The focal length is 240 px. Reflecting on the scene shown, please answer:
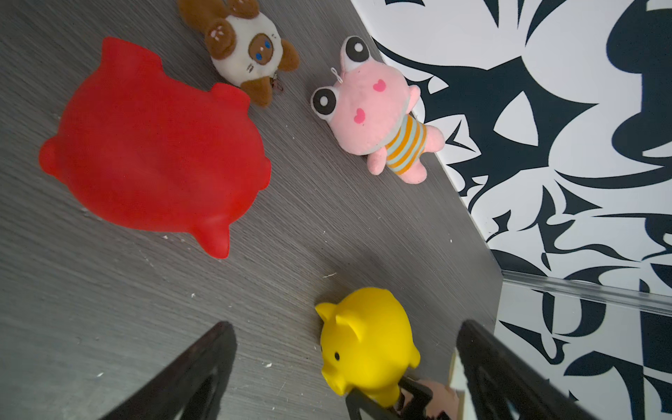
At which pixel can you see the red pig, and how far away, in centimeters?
(156, 146), 12.9 centimeters

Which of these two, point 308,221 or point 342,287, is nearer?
point 308,221

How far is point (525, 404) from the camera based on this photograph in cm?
6.2

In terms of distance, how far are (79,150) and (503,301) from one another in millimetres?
1042

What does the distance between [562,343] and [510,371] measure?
91.5 cm

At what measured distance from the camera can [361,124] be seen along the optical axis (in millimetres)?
280

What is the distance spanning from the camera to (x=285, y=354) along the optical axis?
0.903 feet

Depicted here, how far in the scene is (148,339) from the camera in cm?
19.6

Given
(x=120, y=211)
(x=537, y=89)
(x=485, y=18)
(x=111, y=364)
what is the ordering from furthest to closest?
(x=537, y=89) → (x=485, y=18) → (x=111, y=364) → (x=120, y=211)

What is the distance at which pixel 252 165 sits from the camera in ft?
0.559

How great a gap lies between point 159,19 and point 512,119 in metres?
0.535

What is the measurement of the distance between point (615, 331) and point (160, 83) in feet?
3.461

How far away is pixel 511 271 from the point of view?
830mm

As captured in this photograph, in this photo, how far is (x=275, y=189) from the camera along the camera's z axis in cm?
27.5

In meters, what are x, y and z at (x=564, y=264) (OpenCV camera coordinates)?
(0.651, 0.171, 0.688)

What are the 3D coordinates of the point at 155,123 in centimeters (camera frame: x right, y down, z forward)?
(-10.2, -4.0, 12.8)

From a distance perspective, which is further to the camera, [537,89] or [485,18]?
[537,89]

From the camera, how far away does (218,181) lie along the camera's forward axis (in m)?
0.152
